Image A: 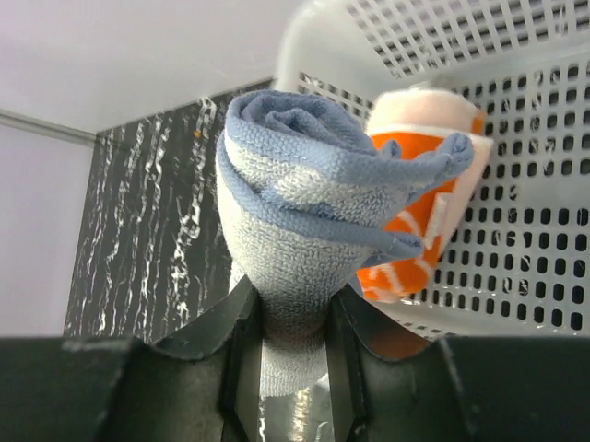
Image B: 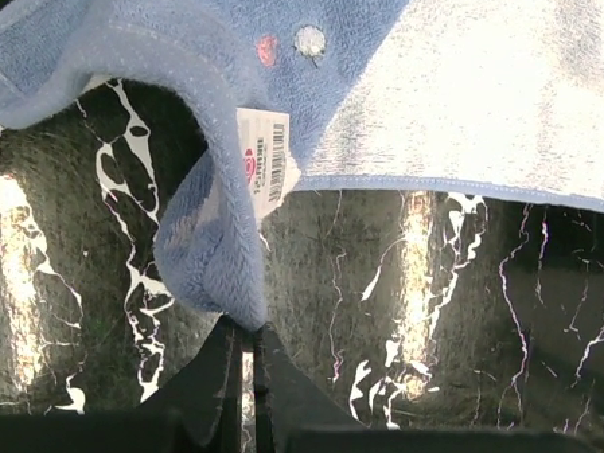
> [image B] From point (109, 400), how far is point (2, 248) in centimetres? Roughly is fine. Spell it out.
eight centimetres
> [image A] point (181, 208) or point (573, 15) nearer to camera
point (573, 15)
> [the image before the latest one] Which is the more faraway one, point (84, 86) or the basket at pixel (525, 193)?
point (84, 86)
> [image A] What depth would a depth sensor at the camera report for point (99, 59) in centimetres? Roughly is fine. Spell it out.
forty-seven centimetres
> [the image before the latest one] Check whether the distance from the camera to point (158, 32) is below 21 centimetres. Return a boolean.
false
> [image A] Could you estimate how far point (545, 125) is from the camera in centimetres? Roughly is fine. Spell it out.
twenty-four centimetres
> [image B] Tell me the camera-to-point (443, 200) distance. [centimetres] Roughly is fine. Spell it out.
twenty-seven centimetres
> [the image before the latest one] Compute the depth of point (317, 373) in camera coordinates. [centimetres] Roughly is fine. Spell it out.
fourteen centimetres
